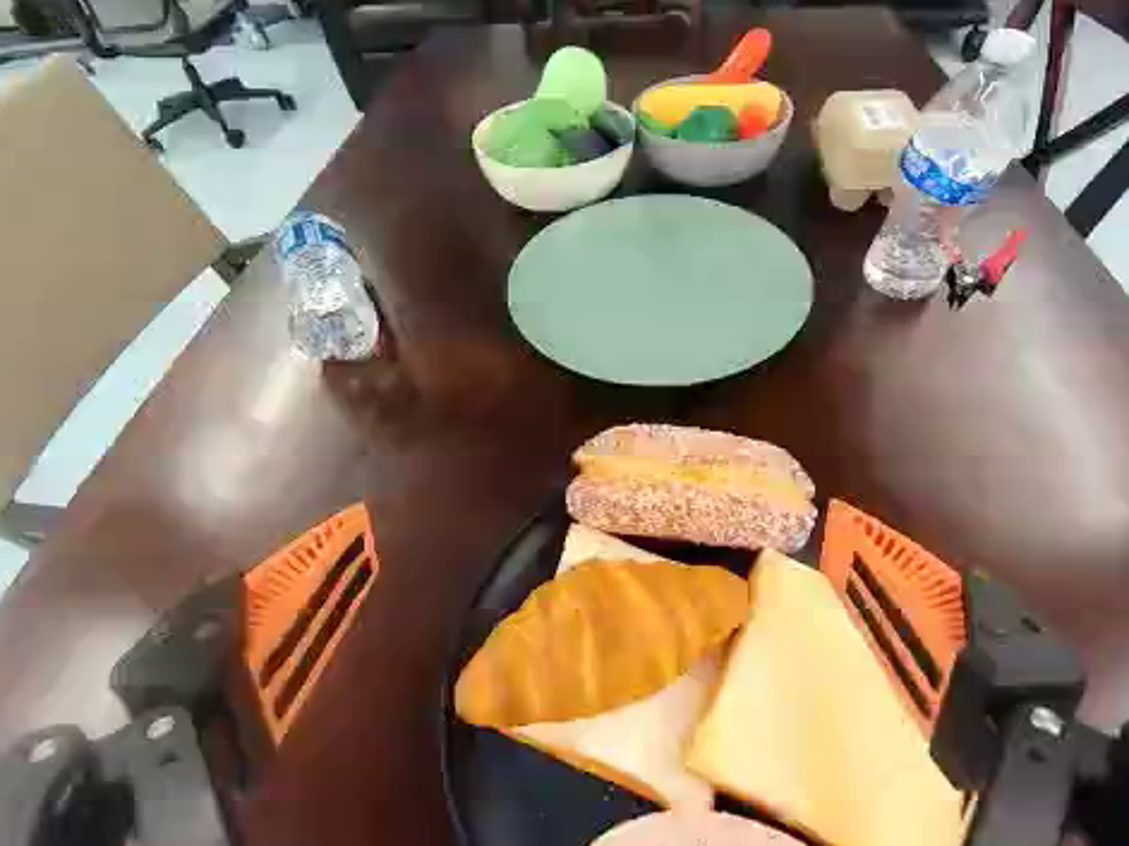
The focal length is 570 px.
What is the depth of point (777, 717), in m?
0.24
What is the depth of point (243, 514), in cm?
36.5
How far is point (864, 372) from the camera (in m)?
0.42
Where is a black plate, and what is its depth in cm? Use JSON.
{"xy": [530, 837], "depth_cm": 24.3}
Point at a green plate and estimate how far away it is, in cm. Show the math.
Position in the image: (660, 291)
Endpoints: (509, 291), (813, 291)
Size in the image = 813 - 509 = 304 px
Real size: about 24.9 cm
Distance from the camera = focal length * real size / size in the image = 570 * 24.9 / 304 = 46.7 cm
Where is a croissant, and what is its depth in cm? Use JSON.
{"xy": [605, 643], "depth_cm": 24.4}
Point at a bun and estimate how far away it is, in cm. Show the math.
Position in the image: (693, 487)
Endpoints: (573, 472), (814, 499)
Size in the image = sqrt((814 - 573)^2 + (499 - 472)^2) = 243 px
Real size: about 13.1 cm
Distance from the camera = focal length * real size / size in the image = 570 * 13.1 / 243 = 30.7 cm
